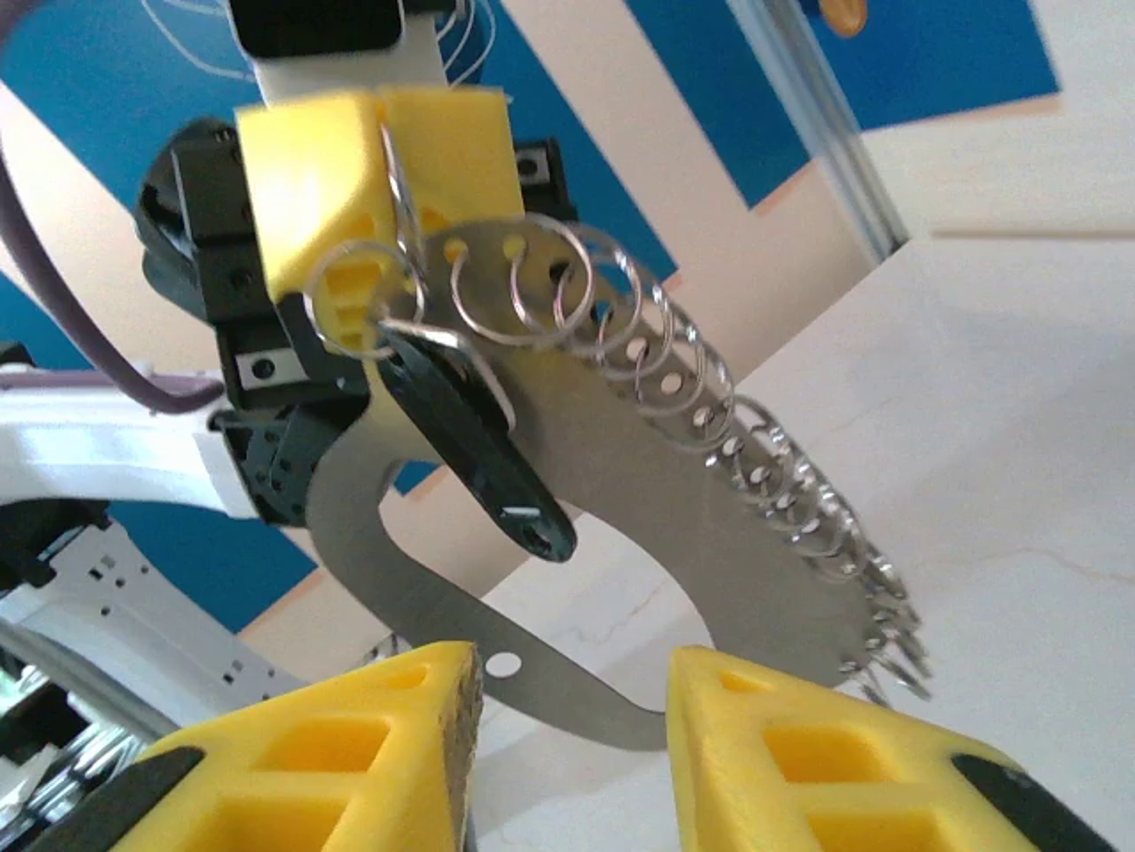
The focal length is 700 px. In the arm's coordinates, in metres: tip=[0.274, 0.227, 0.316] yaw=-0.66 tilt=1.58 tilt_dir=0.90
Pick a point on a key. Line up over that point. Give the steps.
Key: pixel (483, 453)
Where the gripper would land: below the picture
Error right in the picture ~ -0.002 m
Error up in the picture ~ 0.032 m
Picture right, in the arm's axes = (cos(yaw), sin(yaw)) = (cos(-0.66), sin(-0.66)) = (0.790, -0.613)
Picture up, in the arm's axes = (-sin(yaw), cos(yaw)) = (0.613, 0.790)
Move = error right * picture right + error up * picture up = -0.002 * (0.790, -0.613) + 0.032 * (0.613, 0.790) = (0.018, 0.027) m
Goal = tip + move = (0.274, 0.227) + (0.018, 0.027) = (0.292, 0.254) m
Length of the move = sqrt(0.018**2 + 0.027**2) = 0.032 m
Already lined up (within 0.02 m)? 0.032 >= 0.02, so no
